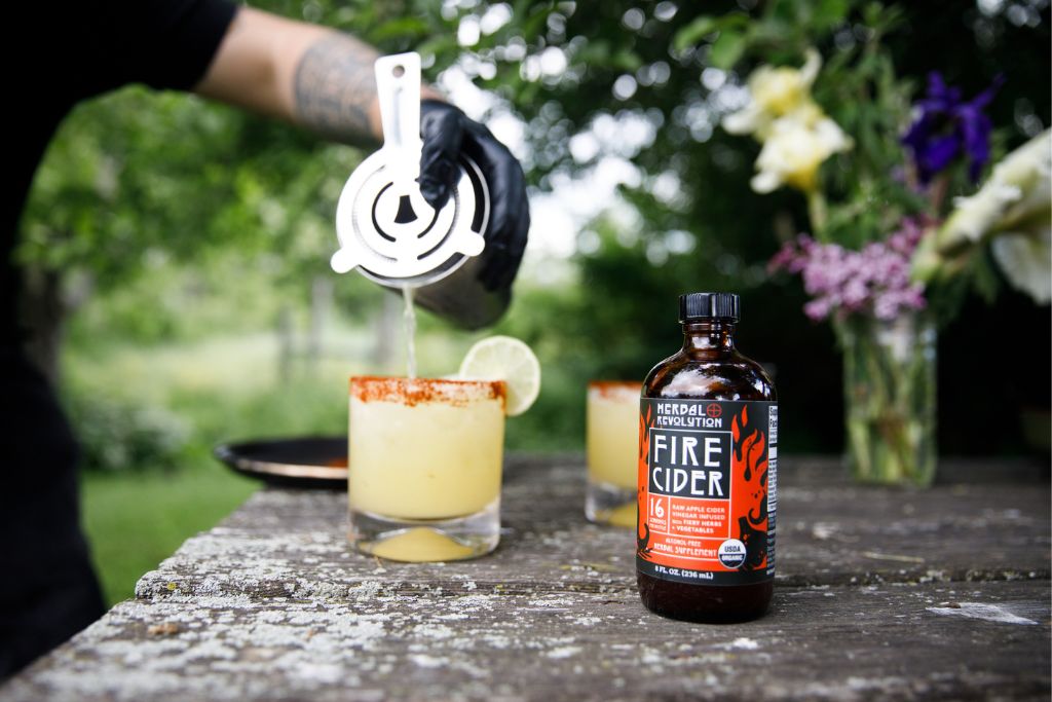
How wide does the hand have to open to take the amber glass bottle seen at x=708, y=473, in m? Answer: 0.060
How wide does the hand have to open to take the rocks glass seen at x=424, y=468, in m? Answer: 0.080
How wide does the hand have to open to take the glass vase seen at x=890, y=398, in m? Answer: 0.074
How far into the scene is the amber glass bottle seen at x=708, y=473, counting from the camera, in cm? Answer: 41.9
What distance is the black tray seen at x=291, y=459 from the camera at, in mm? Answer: 744
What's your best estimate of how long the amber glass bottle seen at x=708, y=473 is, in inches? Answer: 5.7
